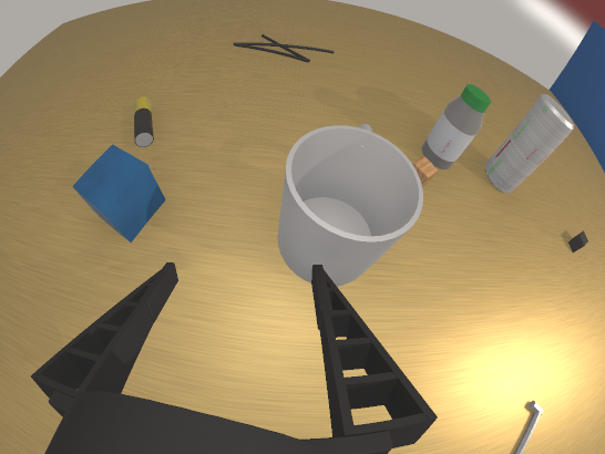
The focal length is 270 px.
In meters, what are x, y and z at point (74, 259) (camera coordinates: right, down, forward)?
(-0.200, 0.030, 0.175)

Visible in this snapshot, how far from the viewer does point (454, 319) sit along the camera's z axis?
0.199 metres

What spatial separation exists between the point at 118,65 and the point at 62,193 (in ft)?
0.877

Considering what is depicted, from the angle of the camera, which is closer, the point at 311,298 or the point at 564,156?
the point at 311,298

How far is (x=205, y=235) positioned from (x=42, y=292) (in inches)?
6.75

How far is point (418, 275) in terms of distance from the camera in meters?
0.214

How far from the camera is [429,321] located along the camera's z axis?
0.196m

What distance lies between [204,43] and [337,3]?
1.460ft

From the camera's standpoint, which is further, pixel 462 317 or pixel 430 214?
pixel 430 214

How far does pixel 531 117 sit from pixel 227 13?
0.587 metres

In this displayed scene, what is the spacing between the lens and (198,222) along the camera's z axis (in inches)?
8.25

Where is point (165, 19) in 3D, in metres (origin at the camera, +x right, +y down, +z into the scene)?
(-0.301, -0.469, 0.418)

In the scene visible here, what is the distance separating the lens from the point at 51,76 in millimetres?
301

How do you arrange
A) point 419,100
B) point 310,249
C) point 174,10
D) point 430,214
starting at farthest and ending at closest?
point 174,10, point 419,100, point 430,214, point 310,249

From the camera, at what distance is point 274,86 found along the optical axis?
30.7cm

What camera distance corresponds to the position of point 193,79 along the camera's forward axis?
11.89 inches

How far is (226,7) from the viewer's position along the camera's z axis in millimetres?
463
